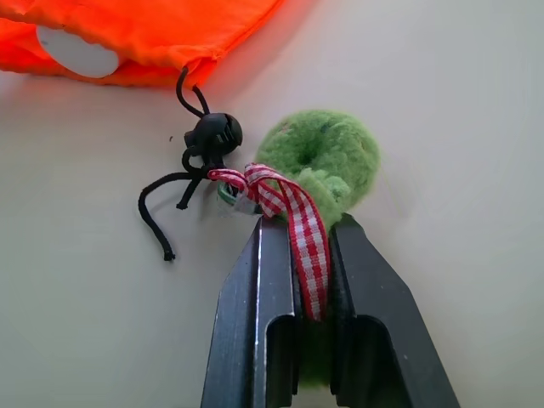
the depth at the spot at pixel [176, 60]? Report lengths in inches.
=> Close to 5.8 inches.
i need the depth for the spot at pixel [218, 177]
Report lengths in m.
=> I'd estimate 0.096 meters.
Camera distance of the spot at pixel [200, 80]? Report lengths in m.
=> About 0.159 meters.
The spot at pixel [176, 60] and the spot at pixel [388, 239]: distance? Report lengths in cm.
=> About 11.6 centimeters.
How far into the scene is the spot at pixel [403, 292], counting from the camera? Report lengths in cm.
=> I'd say 6.1 centimeters.
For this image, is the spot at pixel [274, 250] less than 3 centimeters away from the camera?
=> No.
